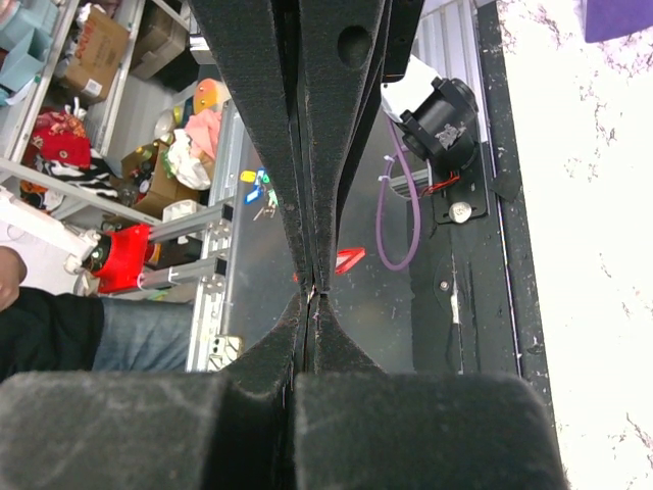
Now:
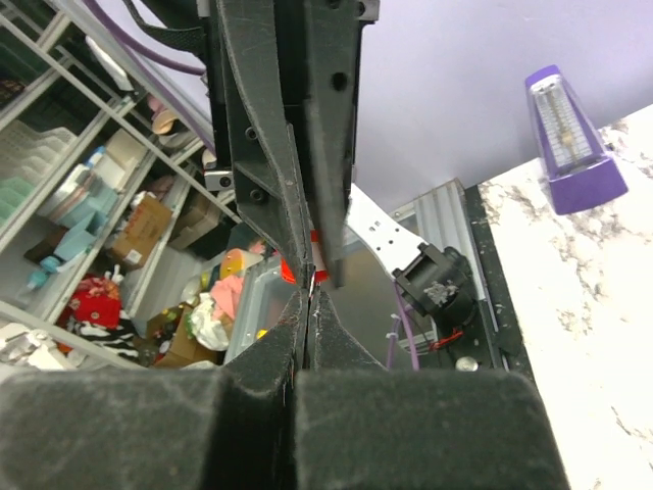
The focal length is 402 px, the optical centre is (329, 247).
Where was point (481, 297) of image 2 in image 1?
[483, 139]
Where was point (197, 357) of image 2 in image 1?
[179, 197]
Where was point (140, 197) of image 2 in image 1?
[86, 11]
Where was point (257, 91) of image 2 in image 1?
out of view
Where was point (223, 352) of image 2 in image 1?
[206, 191]
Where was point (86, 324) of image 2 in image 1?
[55, 163]
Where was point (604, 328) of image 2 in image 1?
[610, 175]
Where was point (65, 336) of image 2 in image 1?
[36, 176]
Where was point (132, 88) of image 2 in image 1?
out of view
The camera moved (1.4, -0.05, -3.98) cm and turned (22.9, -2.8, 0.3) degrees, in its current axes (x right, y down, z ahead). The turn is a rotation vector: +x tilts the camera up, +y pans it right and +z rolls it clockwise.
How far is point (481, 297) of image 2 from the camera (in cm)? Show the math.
In image 1: (483, 139)
Lens distortion: small
With the camera's turn undone = (483, 139) rotated by (-22.9, 2.8, -0.3) degrees = (502, 301)
Disparity in x = 502 - 481 = 21 px
Pixels from centre = 502 - 329 = 173 px
Depth = (focal length * move right - pixels from centre * move ahead) / disparity = (402 * 1.4 - 173 * (-3.98)) / 21 = (562.8 - (-688.54)) / 21 = 1251.34 / 21 = 59.6 cm
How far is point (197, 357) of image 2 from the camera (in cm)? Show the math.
In image 1: (179, 197)
Lens distortion: small
With the camera's turn undone = (179, 197) rotated by (-22.9, 2.8, -0.3) degrees = (197, 361)
Disparity in y = 361 - 357 = 4 px, too small to triangulate
Depth by eye: about 205.3 cm
